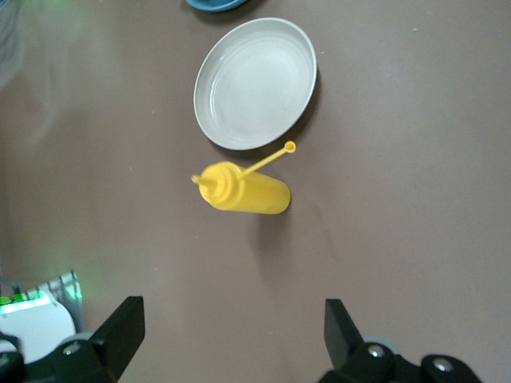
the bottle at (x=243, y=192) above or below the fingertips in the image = above
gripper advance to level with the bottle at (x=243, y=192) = 14cm
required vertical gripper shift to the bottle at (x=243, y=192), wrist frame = up by 4cm
